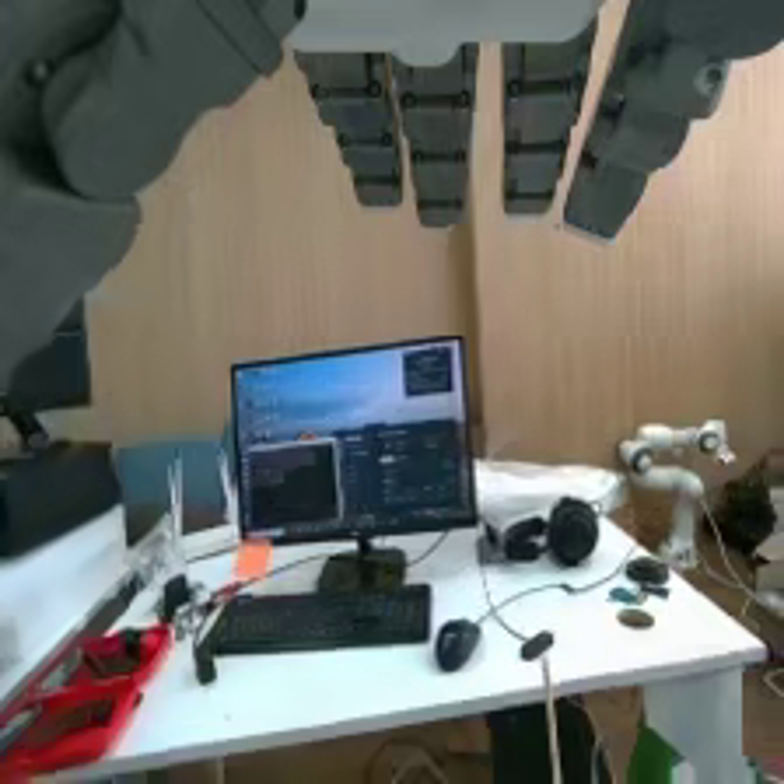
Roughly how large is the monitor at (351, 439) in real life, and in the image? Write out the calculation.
Actual size ≈ 53.1 cm
Edges: (236, 448), (467, 432)
Size in the image = √((467 - 236)² + (448 - 432)²) = 232 px
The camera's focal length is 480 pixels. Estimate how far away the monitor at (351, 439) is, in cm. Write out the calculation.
Distance = focal length · actual size / size in the image = 480 · 53.1 / 232 = 109.9 cm
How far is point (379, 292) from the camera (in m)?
2.678
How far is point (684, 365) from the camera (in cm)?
270.6
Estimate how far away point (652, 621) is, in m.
0.826
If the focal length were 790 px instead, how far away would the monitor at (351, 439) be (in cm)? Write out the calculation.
Distance = focal length · actual size / size in the image = 790 · 53.1 / 232 = 180.8 cm
